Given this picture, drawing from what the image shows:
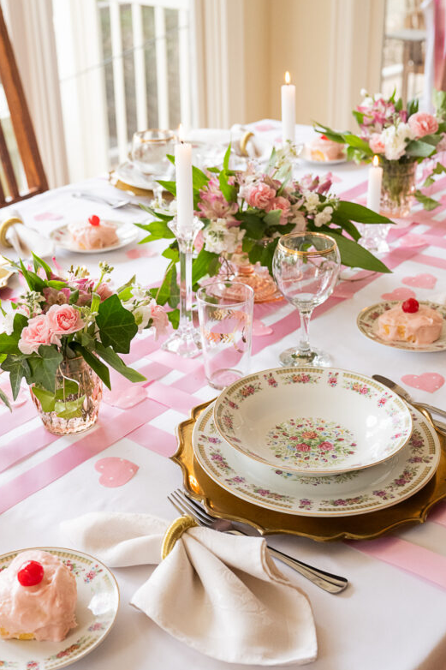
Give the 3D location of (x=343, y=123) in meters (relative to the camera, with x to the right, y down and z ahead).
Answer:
(0.47, -0.82, 3.22)

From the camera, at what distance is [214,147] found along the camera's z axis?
1799 millimetres

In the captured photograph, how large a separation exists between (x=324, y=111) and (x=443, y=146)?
179 centimetres

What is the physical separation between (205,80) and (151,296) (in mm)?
2363

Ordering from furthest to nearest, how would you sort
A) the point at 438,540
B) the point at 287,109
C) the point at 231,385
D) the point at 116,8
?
the point at 116,8
the point at 287,109
the point at 231,385
the point at 438,540

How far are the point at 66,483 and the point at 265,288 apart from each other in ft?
1.74

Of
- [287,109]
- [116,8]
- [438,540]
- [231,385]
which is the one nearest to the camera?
[438,540]

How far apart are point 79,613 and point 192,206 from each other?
0.58 metres

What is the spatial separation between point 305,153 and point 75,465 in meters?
1.12

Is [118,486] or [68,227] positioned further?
[68,227]

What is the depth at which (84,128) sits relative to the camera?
11.4 feet

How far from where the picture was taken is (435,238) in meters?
1.49

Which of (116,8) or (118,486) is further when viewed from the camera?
(116,8)

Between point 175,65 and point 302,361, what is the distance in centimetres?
252

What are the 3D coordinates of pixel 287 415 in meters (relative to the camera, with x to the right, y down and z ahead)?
(0.07, 0.09, 0.96)

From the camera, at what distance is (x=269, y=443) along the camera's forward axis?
36.1 inches

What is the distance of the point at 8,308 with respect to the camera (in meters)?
1.24

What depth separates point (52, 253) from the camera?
1.39 m

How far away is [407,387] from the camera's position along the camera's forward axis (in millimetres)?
1046

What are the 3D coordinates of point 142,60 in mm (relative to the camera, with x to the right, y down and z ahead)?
(-331, -1127, 3401)

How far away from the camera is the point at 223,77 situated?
10.3 feet

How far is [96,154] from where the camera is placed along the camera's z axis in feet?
11.6

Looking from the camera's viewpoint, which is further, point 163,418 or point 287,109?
point 287,109
